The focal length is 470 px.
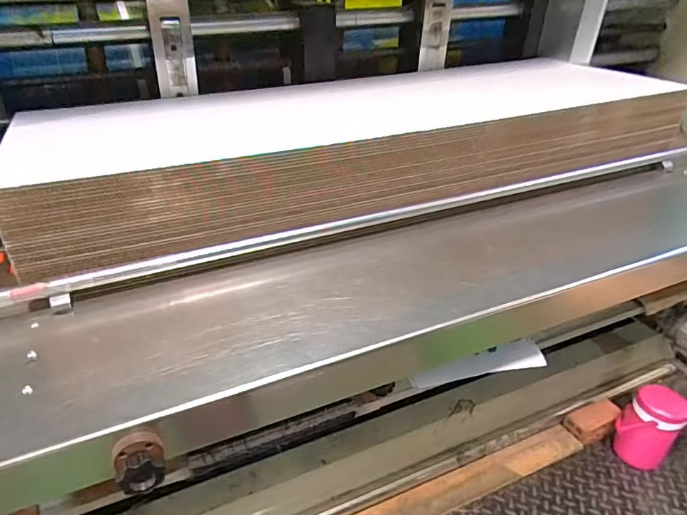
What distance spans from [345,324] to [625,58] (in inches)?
91.08

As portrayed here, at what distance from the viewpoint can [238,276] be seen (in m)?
0.899

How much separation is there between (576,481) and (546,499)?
117mm

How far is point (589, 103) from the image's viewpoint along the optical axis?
1.321m

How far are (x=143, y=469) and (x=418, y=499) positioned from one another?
3.050 feet

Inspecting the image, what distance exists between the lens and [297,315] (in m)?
0.780

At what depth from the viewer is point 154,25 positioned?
112.6 centimetres

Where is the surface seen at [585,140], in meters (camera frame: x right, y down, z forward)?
(0.630, -0.308, 1.295)

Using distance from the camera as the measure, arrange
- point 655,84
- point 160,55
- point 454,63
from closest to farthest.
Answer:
point 160,55 < point 655,84 < point 454,63

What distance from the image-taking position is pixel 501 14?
1.866 m

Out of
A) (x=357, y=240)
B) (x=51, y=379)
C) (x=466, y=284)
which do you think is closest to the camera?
(x=51, y=379)

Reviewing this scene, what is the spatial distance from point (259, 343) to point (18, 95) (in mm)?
1402

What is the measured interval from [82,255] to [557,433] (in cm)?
141.0

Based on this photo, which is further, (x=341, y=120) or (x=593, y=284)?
(x=341, y=120)

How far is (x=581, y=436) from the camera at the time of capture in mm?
1471

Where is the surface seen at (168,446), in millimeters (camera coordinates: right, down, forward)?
(-363, 392, 935)

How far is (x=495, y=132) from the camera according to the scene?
1101 mm

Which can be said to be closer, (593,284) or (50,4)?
(593,284)

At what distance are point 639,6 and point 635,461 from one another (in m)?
1.935

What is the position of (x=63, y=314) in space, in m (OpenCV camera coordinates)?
(-0.493, 0.100, 0.780)

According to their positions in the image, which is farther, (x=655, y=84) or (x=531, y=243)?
(x=655, y=84)

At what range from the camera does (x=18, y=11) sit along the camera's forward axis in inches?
58.28

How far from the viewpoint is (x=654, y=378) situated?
169.3cm
